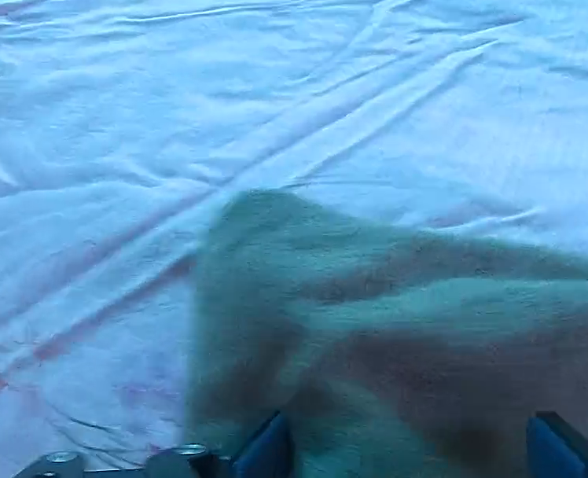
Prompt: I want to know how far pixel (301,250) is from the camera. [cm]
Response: That's 17.4cm.

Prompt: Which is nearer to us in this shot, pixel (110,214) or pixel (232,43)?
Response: Closer: pixel (110,214)

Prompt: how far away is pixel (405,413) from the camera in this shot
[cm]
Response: Depth: 13.8cm.

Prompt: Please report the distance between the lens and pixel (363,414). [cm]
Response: I'd say 13.9cm.

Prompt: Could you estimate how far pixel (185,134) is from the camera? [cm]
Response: 31.7cm or so.

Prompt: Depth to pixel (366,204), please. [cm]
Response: Approximately 27.9cm.

